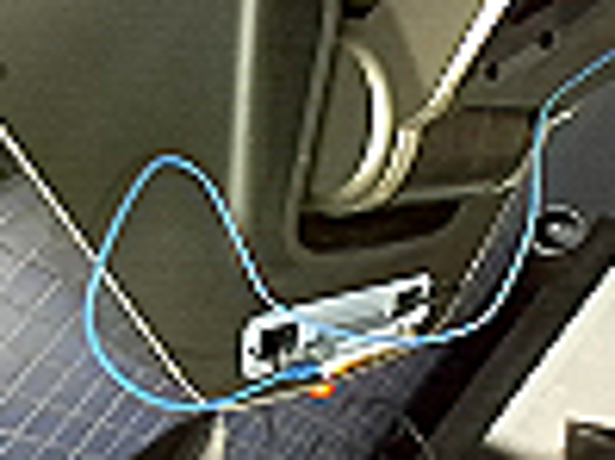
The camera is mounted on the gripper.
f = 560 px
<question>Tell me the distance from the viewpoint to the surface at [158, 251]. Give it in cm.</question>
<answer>34.4 centimetres.</answer>
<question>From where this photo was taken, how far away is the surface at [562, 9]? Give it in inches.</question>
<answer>11.2 inches.</answer>
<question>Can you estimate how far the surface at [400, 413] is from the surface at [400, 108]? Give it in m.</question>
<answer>1.129 metres.</answer>
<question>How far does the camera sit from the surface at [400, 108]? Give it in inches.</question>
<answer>12.6 inches.</answer>
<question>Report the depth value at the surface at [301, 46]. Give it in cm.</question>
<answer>34.2 centimetres.</answer>
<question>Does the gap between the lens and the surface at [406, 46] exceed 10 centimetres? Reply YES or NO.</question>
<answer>YES.</answer>
